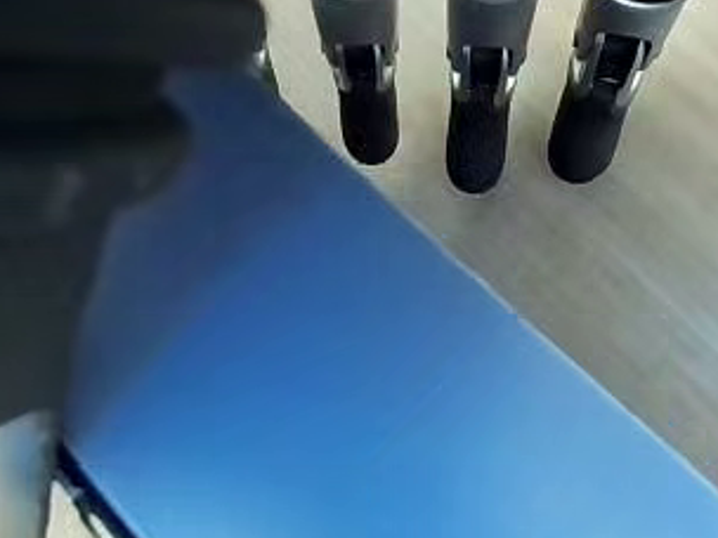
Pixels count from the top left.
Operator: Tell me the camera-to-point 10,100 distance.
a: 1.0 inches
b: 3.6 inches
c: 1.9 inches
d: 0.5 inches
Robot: c
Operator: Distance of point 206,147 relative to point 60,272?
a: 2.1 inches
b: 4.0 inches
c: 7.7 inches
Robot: a
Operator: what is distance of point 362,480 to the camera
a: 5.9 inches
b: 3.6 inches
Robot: b
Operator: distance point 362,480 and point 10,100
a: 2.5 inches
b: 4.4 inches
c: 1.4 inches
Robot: a
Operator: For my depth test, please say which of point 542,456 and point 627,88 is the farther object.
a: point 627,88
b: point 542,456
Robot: a
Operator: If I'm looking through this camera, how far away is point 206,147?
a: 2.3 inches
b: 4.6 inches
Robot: b
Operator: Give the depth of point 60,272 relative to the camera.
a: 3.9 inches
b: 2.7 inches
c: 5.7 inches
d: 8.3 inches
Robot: b
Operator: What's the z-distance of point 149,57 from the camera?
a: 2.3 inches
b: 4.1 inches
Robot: a
